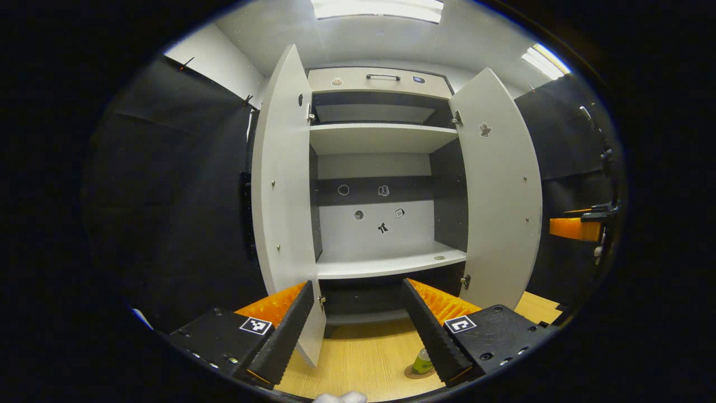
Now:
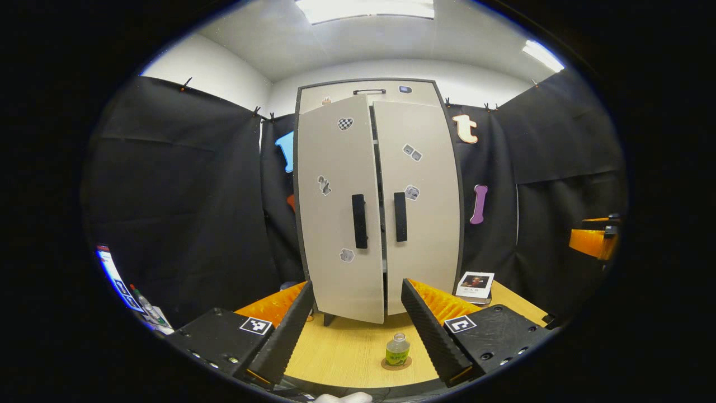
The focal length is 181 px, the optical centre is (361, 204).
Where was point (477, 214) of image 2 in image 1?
hidden
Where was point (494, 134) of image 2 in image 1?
hidden
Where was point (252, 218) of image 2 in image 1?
[231, 215]
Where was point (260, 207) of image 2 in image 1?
[240, 203]
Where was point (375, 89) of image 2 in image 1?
[390, 76]
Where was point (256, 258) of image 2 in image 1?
[234, 260]
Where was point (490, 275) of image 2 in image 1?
hidden
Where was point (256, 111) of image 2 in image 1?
[247, 99]
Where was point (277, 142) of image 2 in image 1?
hidden
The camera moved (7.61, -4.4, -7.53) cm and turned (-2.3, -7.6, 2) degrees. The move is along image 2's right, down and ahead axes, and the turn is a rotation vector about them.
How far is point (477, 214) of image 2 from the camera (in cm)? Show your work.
Same point in image 1: hidden, so can't triangulate
Depth by eye ≈ 96.9 cm
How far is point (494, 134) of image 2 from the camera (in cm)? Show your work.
Same point in image 1: hidden, so can't triangulate
Depth by eye ≈ 93.2 cm
